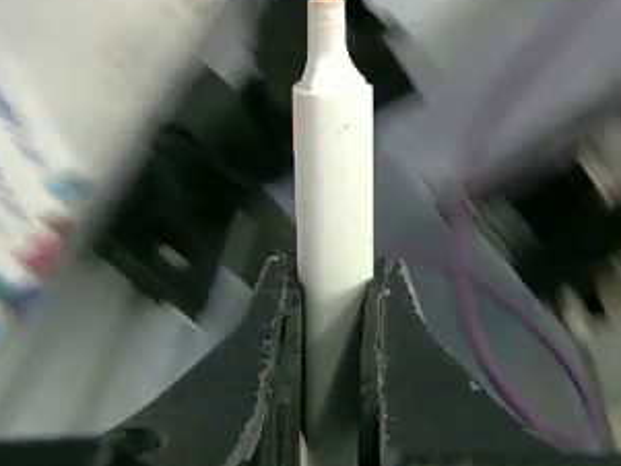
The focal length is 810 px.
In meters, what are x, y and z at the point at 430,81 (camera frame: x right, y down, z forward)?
(0.058, -0.073, 0.381)

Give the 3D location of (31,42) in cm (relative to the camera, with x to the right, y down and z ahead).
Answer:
(-14.3, -9.9, 42.4)

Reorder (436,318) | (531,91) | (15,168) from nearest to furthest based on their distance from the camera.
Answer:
(15,168) → (436,318) → (531,91)

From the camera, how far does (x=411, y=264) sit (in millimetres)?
643

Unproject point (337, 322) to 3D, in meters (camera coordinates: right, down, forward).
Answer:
(0.004, 0.014, 0.127)

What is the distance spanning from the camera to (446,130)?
74.5cm

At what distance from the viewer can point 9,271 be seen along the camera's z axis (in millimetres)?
333

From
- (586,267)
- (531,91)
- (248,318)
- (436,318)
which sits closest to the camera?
(248,318)

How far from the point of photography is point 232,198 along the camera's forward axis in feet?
1.437

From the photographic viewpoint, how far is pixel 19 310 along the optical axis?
334 mm

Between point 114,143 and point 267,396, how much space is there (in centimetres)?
36.6

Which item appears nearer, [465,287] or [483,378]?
[483,378]

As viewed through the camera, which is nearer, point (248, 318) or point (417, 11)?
point (248, 318)

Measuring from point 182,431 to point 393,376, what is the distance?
0.025 m

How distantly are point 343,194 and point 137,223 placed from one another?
292mm

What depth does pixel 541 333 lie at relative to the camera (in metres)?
0.803

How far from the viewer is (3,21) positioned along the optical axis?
0.415 metres

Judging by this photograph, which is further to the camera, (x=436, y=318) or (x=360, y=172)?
(x=436, y=318)

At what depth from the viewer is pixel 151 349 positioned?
0.378m

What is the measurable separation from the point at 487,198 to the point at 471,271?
73 millimetres

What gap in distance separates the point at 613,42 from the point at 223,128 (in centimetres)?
39.7

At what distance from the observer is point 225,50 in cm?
59.2

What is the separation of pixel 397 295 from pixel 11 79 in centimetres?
31.7
